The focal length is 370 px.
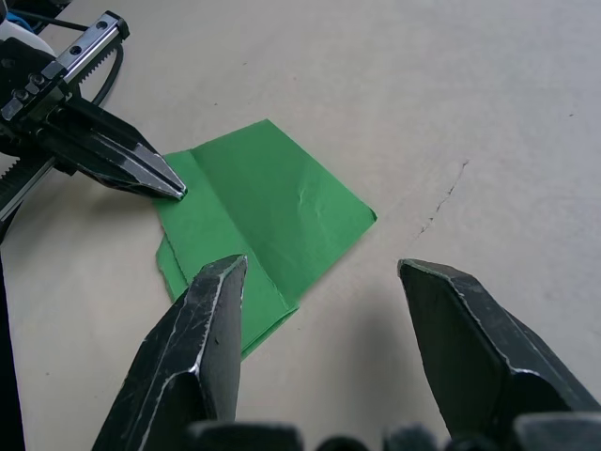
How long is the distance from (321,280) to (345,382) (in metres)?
0.034

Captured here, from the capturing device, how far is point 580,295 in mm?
96

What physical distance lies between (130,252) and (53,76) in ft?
0.275

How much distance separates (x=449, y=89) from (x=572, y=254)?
0.257ft

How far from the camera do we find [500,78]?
0.140m

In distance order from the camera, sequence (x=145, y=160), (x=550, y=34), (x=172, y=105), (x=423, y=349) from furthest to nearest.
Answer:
(x=172, y=105), (x=145, y=160), (x=550, y=34), (x=423, y=349)

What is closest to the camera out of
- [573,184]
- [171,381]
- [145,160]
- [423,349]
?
[171,381]

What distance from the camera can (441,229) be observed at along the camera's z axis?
120 millimetres

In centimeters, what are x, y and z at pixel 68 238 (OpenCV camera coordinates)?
(-12.9, 0.8, 20.2)

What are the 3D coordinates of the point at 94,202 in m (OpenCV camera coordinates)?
(-0.118, -0.012, 0.208)

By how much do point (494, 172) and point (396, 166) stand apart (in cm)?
3.3

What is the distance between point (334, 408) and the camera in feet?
0.339

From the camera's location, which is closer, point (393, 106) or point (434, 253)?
point (434, 253)

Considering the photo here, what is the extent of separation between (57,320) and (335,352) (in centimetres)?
14.0

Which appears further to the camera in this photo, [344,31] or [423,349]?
[344,31]

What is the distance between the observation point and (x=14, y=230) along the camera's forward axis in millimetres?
231

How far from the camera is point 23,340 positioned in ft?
0.575

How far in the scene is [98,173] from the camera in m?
0.170

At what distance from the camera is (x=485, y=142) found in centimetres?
12.9

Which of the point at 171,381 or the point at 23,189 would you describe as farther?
the point at 23,189

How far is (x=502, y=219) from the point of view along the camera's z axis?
0.114 m

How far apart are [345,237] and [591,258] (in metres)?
0.072

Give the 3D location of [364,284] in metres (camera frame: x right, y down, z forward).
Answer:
(0.021, 0.020, 0.120)
